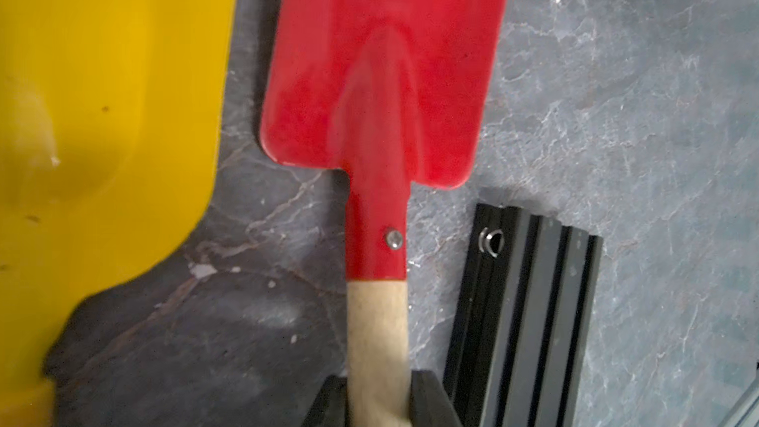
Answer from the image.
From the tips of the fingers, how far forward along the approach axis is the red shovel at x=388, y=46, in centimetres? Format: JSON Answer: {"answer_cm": 4.3}
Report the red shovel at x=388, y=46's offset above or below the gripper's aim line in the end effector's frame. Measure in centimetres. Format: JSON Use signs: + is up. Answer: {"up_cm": 8.3}
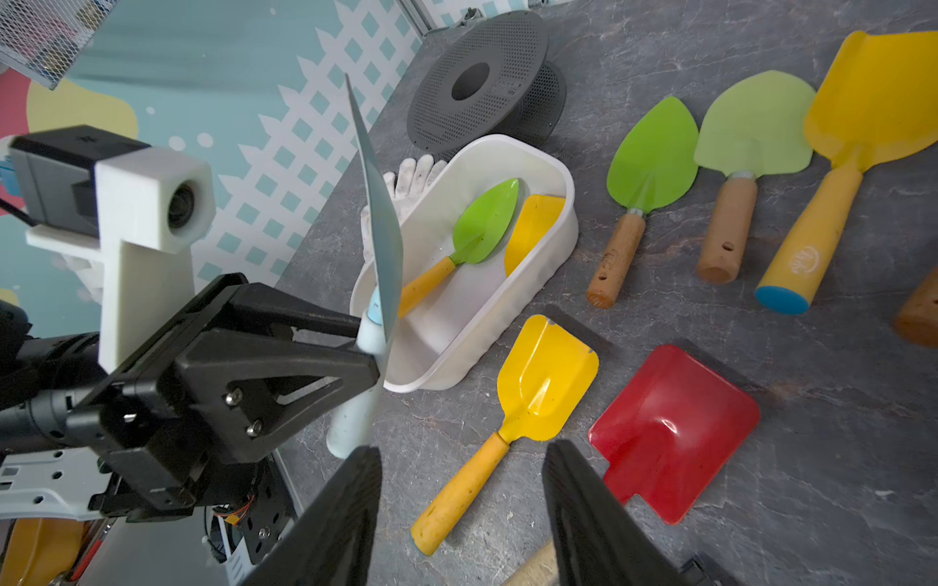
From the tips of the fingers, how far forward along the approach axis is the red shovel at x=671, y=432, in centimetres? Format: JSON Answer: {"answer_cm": 9.6}
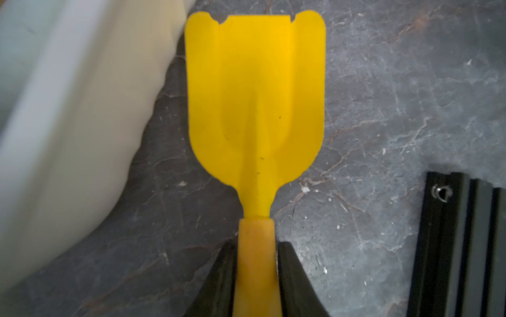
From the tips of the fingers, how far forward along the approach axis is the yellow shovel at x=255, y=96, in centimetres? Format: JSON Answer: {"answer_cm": 4.2}
